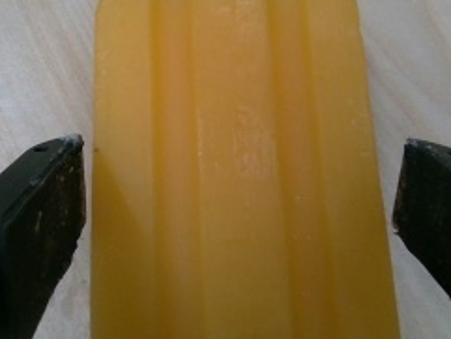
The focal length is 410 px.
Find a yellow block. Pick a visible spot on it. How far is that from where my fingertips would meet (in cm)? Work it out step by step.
Where the fingertips would meet: at (231, 150), depth ≈ 11.2 cm
Yellow block: at (238, 175), depth ≈ 10.2 cm
Ahead = object depth − fingertip depth = 10.2 − 11.2 = -1.0 cm
Right of the fingertips ≈ 0.1 cm
Down from the fingertips ≈ 0.5 cm
Straight-line distance = √(ahead² + right² + down²) = √((-1.0)² + 0.1² + 0.5²) = 1.1 cm
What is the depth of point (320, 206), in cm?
10.2
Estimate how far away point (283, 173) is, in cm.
10.3
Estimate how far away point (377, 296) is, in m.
0.096
